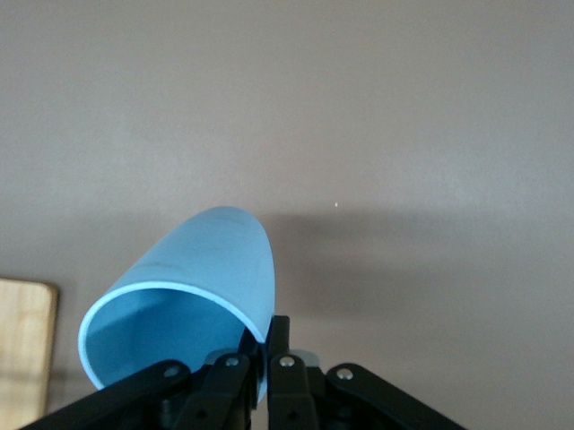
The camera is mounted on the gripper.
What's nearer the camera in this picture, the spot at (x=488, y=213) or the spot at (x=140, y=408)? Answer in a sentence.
The spot at (x=140, y=408) is nearer.

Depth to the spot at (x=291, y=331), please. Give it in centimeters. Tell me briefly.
37.2 cm or so.

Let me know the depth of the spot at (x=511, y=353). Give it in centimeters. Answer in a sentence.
It's 39.5 cm away.

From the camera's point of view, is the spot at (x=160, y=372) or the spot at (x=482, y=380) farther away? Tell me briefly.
The spot at (x=482, y=380).

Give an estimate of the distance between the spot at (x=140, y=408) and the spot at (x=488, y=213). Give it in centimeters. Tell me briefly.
~39.3 cm

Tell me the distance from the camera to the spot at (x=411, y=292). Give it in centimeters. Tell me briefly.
38.1 cm.

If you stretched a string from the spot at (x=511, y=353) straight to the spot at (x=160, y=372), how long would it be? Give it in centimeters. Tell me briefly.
Around 42.4 cm.

